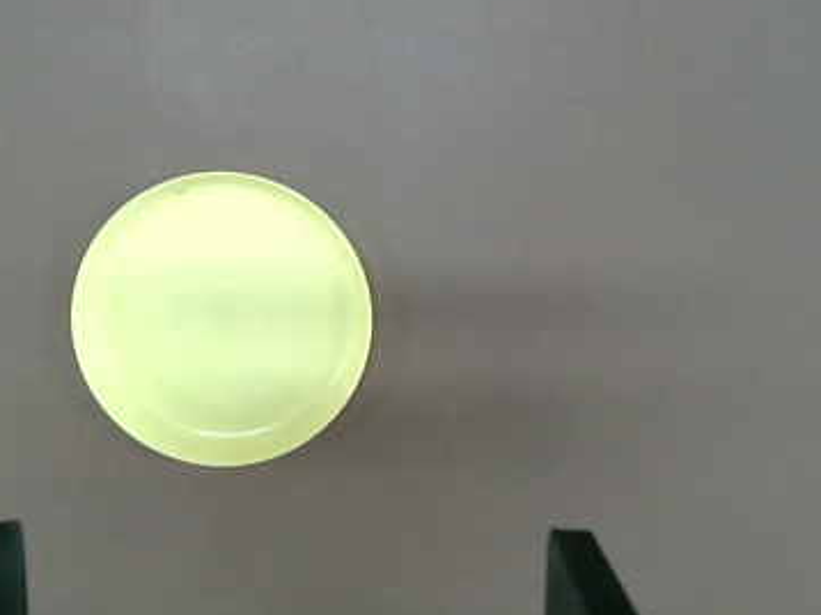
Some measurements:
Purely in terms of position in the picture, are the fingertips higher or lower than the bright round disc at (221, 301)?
lower
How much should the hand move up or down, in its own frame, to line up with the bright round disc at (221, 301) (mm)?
36 millimetres down
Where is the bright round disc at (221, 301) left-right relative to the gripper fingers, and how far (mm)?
68 millimetres to the left
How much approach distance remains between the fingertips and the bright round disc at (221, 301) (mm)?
398 millimetres
